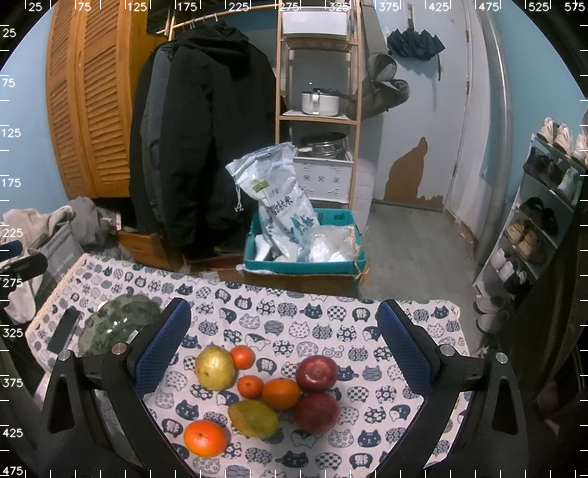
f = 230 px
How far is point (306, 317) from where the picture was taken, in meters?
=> 0.447
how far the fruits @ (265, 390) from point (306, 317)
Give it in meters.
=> 0.184
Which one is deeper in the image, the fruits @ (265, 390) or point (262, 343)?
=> point (262, 343)
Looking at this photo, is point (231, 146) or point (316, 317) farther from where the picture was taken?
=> point (231, 146)
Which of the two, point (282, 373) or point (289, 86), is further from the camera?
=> point (289, 86)
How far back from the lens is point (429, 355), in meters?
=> 0.062
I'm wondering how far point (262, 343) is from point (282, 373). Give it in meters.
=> 0.071
